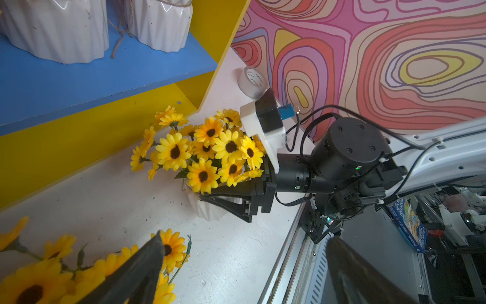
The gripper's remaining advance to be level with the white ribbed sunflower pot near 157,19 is 0.22 metres.
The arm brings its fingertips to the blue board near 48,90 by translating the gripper 0.20 metres left, 0.06 metres up and 0.11 metres forward.
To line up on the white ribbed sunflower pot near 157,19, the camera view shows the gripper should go up.
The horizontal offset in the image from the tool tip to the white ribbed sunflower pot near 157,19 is 0.12 metres left.
